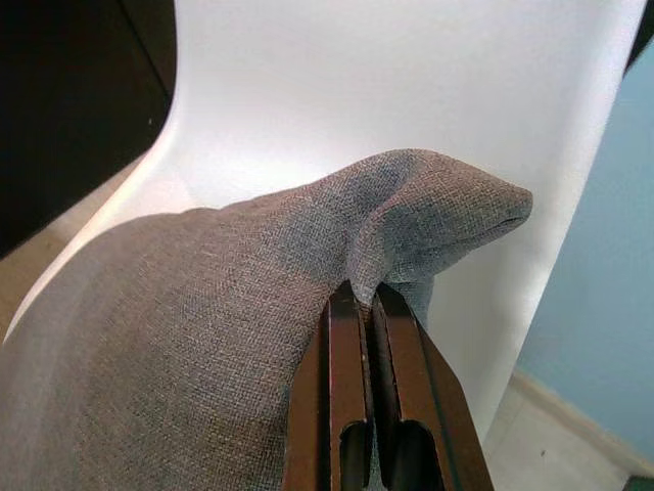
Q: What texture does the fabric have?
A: It has a coarse, woven texture.
Q: How far back from the lens is the grey pillow at pixel (x=195, y=308) in cm?
A: 11.6
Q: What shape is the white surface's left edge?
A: Smoothly curved
Q: distance from camera to the surface at (x=127, y=337) in cm?
A: 12.7
Q: What depth would a depth sensor at the camera report for the surface at (x=378, y=281) in cm?
A: 10.5
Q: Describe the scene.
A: A gripper with brownish jaws is pinching a corner of a grey fabric item, which looks like a cushion or pillow. The item rests on a smooth white surface that looks like a chair. A light blue wall and pale floor are visible on the right, with something dark at the upper left.
